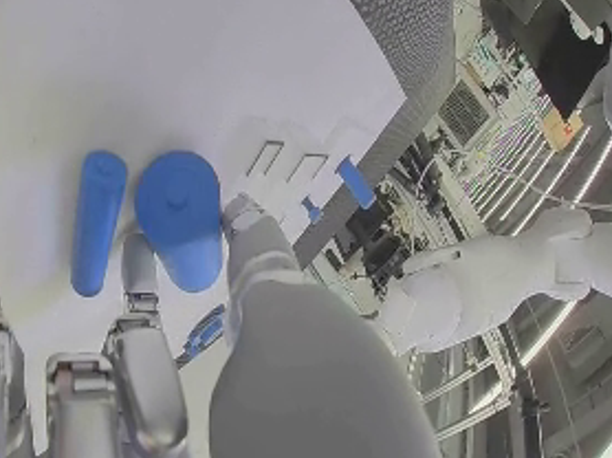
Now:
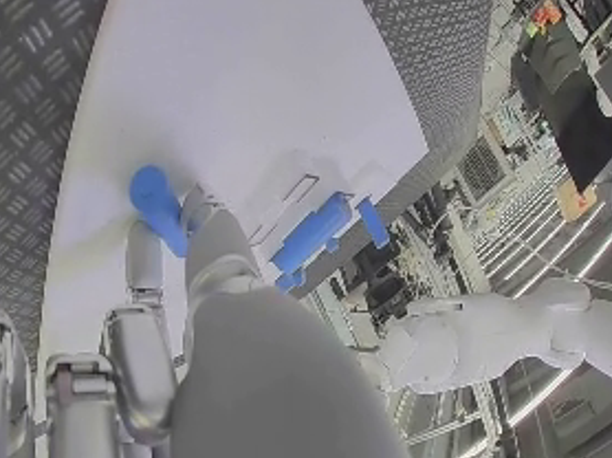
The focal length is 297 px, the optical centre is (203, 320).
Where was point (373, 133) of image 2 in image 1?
[341, 87]
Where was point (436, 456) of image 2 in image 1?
[453, 410]
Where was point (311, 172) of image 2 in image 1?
[274, 138]
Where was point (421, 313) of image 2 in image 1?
[418, 269]
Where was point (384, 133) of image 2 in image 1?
[353, 85]
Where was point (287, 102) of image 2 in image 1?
[232, 66]
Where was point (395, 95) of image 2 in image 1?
[358, 42]
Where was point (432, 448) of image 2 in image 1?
[448, 402]
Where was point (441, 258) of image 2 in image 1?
[434, 209]
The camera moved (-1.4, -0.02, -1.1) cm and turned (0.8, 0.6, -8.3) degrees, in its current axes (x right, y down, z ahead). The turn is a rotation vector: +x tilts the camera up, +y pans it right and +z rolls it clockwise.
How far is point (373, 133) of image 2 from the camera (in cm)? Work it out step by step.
Match in image 1: (341, 87)
Lens distortion: too large to triangulate
Estimated depth ≈ 16.9 cm
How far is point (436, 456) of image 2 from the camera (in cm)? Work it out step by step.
Match in image 1: (453, 410)
Lens distortion: too large to triangulate
Estimated depth ≈ 199.0 cm
